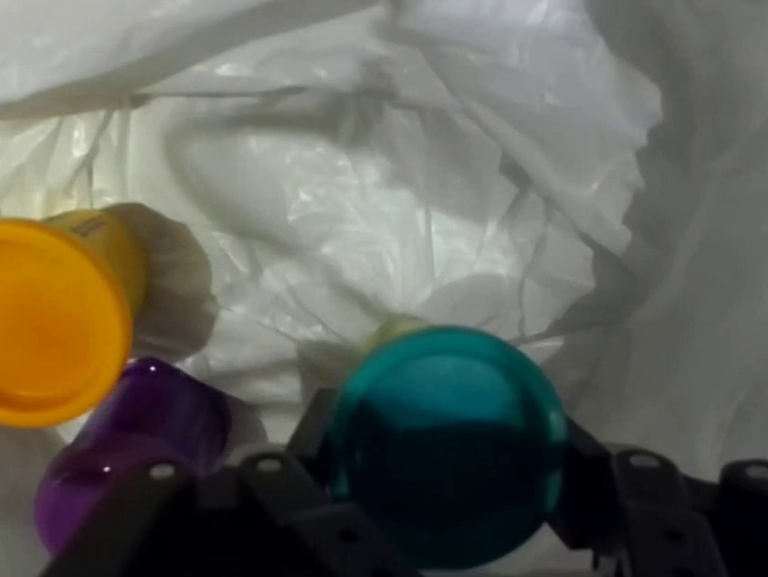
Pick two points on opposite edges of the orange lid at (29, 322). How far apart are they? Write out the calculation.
Real size ≈ 5.0 cm
Edges: (19, 218), (41, 427)
Apparent size = √((41 − 19)² + (427 − 218)²) = 210 px
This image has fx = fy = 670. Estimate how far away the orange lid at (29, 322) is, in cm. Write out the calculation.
Depth = focal length × real size / apparent size = 670 × 5.0 / 210 = 16.0 cm
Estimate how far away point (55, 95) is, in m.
0.153
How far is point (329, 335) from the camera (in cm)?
20.6
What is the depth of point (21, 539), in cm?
21.4
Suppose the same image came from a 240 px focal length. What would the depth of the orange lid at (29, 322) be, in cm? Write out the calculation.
Depth = focal length × real size / apparent size = 240 × 5.0 / 210 = 5.7 cm
